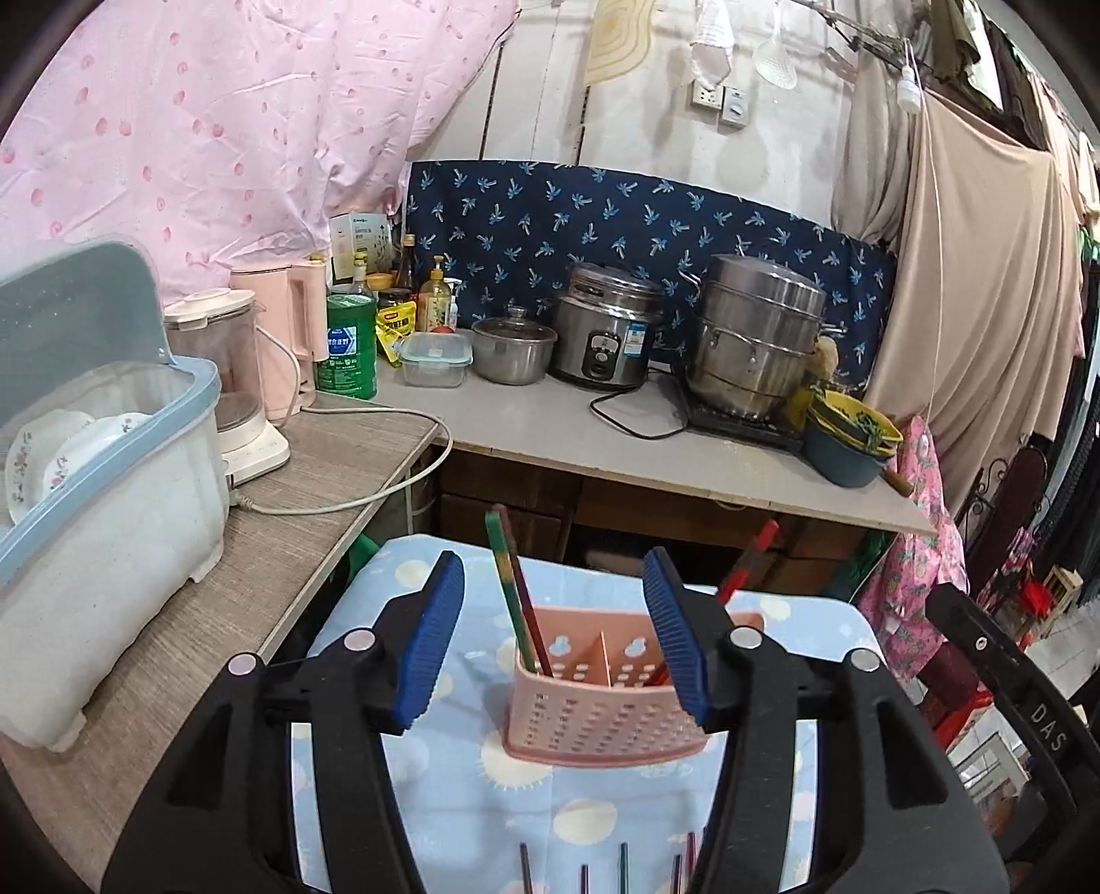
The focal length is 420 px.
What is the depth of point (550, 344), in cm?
89.4
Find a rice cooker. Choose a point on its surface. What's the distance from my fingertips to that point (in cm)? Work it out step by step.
Where the fingertips would meet: pixel (550, 556), depth ≈ 13.1 cm
Rice cooker: pixel (609, 311), depth ≈ 85.1 cm
Ahead = object depth - fingertip depth = 85.1 - 13.1 = 72.0 cm
Right of the fingertips ≈ 12.2 cm
Down from the fingertips ≈ -31.6 cm
Total distance = √(ahead² + right² + down²) = √(72.0² + 12.2² + (-31.6)²) = 79.6 cm
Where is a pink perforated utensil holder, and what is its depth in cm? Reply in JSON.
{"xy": [590, 715], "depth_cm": 24.0}
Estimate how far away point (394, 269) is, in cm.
108.7
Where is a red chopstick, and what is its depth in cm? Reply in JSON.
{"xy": [735, 582], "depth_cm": 26.4}
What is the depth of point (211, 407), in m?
0.262
